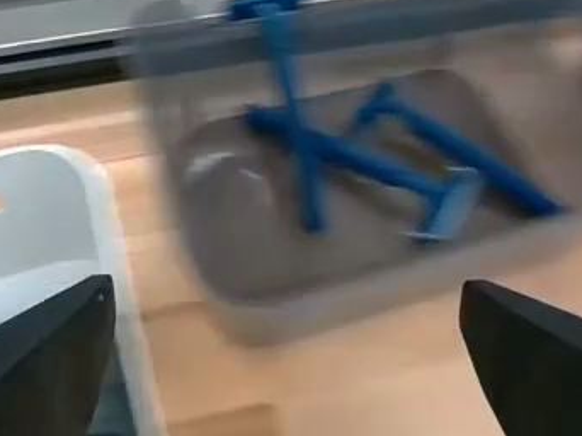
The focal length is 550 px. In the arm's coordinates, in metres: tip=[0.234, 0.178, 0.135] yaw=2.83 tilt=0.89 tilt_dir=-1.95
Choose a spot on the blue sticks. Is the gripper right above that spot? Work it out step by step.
Blue sticks: at (368, 166)
Spot straight below the gripper: (239, 420)
Gap right in the image ≈ 0.059 m
Gap up in the image ≈ 0.109 m
Image right, in the arm's axes = (cos(yaw), sin(yaw)) = (cos(2.83), sin(2.83)) = (-0.952, 0.307)
Image up, in the arm's axes = (-sin(yaw), cos(yaw)) = (-0.307, -0.952)
Move = gap right × image right + gap up × image up = 0.059 × (-0.952, 0.307) + 0.109 × (-0.307, -0.952) = (-0.090, -0.086) m
New position = tip + move = (0.234, 0.178) + (-0.090, -0.086) = (0.144, 0.092) m
Length of the move = √((-0.090)² + (-0.086)²) = 0.124 m
Lined up (within 0.02 m)? 0.124 ≥ 0.02, so no
